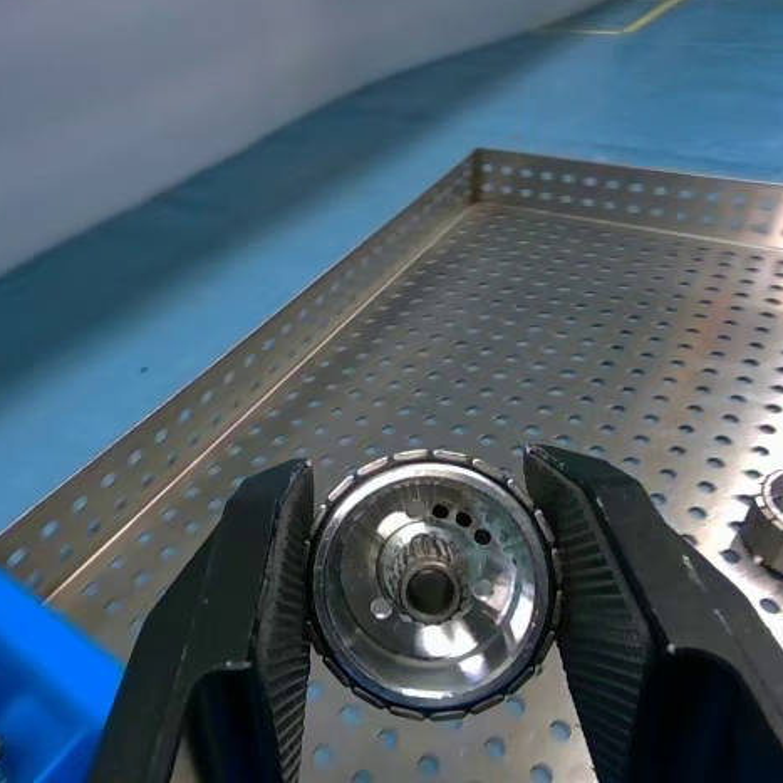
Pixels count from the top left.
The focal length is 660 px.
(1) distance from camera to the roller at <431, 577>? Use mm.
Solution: 84 mm.
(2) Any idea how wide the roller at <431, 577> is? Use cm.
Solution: 3.1 cm.
